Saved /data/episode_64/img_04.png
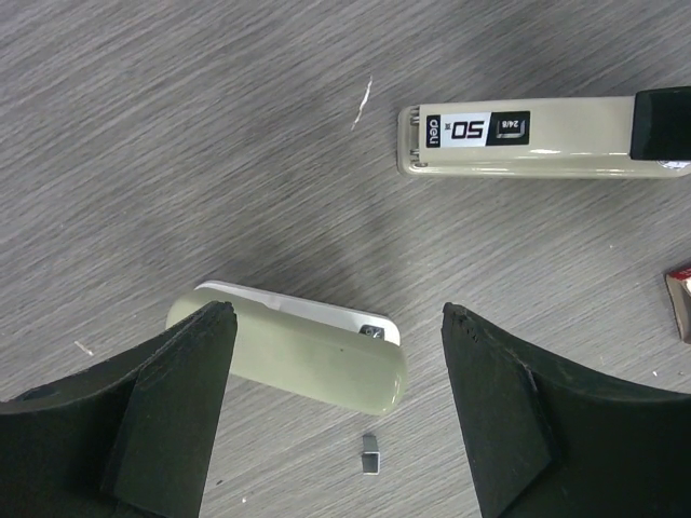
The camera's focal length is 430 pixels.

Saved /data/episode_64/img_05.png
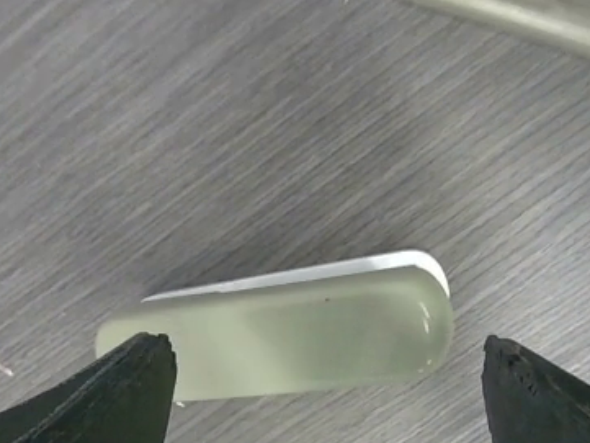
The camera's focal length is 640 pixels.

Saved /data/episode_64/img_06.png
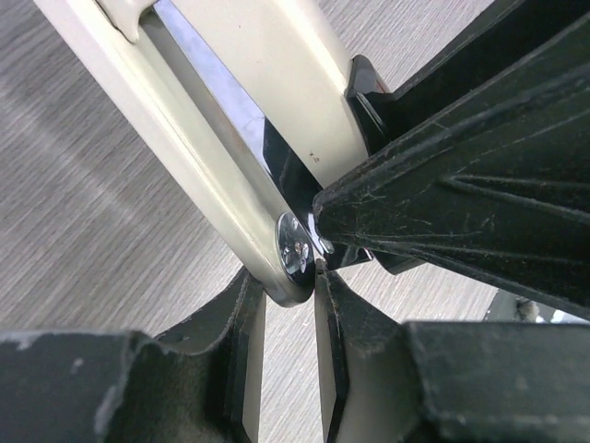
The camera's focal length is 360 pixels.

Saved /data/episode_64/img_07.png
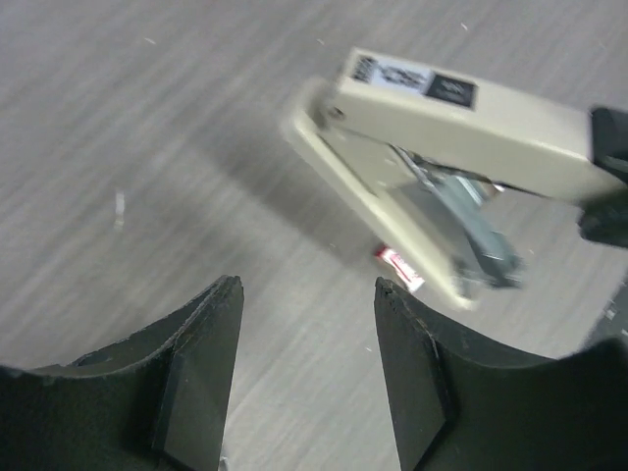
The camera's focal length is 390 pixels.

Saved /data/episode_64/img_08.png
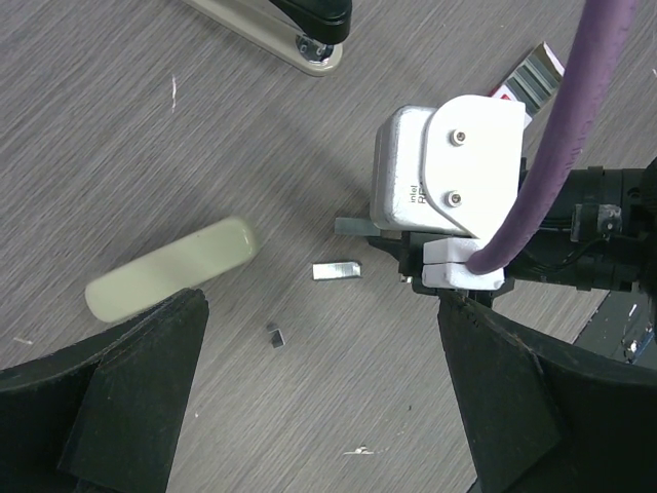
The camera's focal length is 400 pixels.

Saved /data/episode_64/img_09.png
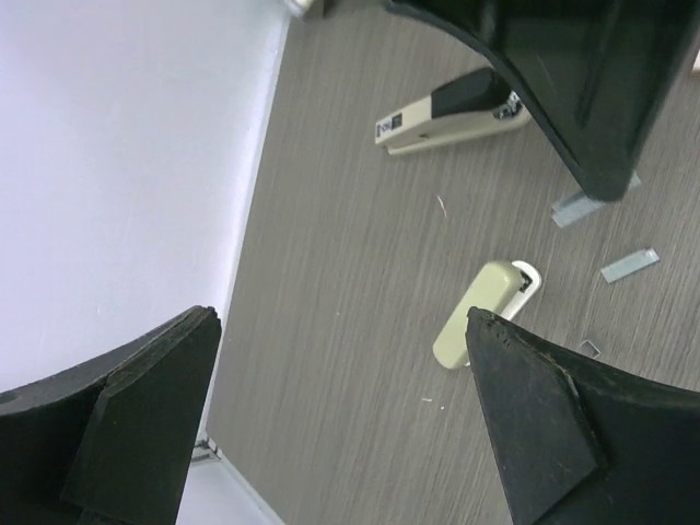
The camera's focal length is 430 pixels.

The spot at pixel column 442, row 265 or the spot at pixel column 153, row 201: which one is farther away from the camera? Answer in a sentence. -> Of the spot at pixel column 442, row 265 and the spot at pixel column 153, row 201, the one with the larger depth is the spot at pixel column 153, row 201.
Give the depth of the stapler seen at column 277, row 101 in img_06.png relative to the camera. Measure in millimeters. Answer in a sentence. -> The stapler seen at column 277, row 101 in img_06.png has a depth from the camera of 88mm.
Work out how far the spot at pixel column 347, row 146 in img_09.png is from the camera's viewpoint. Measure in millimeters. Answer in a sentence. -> The z-distance from the camera to the spot at pixel column 347, row 146 in img_09.png is 506mm.
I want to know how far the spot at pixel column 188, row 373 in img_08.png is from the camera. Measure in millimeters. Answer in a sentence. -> The spot at pixel column 188, row 373 in img_08.png is at a depth of 130mm.
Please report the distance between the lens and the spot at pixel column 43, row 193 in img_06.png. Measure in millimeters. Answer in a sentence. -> The camera is separated from the spot at pixel column 43, row 193 in img_06.png by 178mm.
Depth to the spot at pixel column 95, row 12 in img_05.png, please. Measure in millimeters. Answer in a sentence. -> The spot at pixel column 95, row 12 in img_05.png lies at roughly 220mm from the camera.
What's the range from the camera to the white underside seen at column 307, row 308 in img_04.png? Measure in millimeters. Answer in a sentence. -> The white underside seen at column 307, row 308 in img_04.png has a depth from the camera of 213mm.
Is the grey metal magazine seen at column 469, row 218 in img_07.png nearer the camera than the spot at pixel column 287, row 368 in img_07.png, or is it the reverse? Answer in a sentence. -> Depth-wise, of the grey metal magazine seen at column 469, row 218 in img_07.png and the spot at pixel column 287, row 368 in img_07.png, the nearer is the grey metal magazine seen at column 469, row 218 in img_07.png.
